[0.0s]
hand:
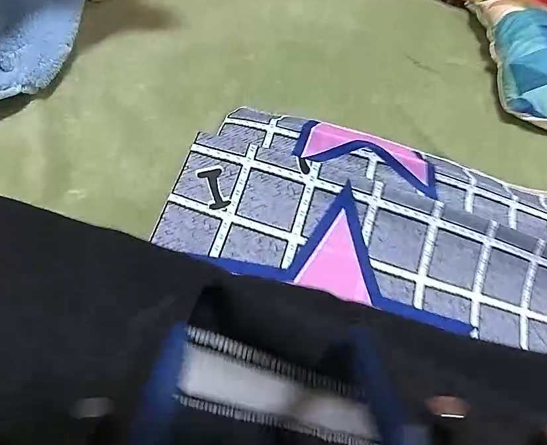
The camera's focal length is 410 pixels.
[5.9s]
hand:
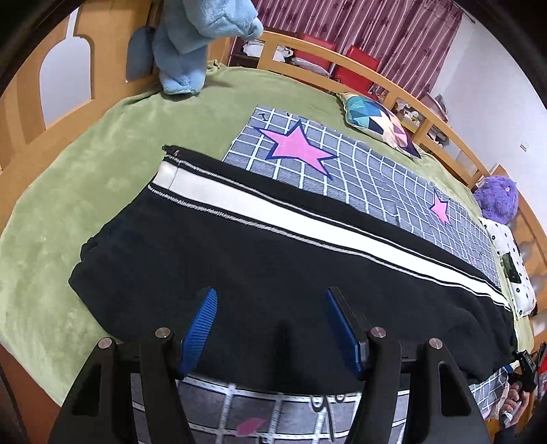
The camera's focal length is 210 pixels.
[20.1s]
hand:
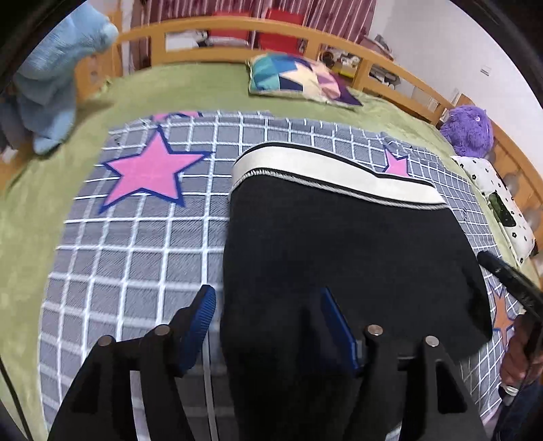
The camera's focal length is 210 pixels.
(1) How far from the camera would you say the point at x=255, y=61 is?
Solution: 53.1 centimeters.
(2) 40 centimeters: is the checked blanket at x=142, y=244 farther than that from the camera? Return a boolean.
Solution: False
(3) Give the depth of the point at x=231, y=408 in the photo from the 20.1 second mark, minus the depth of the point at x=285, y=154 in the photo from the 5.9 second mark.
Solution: -24.0 centimeters.
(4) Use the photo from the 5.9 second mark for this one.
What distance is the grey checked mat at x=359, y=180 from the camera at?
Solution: 39.6 centimeters.
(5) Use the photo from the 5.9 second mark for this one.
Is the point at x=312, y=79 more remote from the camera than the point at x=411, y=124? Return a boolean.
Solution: False
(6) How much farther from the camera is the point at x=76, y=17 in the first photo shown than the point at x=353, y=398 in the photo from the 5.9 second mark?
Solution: 20.5 centimeters.
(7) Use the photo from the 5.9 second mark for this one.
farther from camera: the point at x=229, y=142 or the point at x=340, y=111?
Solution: The point at x=340, y=111.
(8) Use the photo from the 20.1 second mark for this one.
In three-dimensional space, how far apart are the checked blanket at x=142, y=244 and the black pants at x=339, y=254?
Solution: 19.3 centimeters.
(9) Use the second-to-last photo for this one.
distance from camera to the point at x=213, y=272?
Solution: 18.2 centimeters.
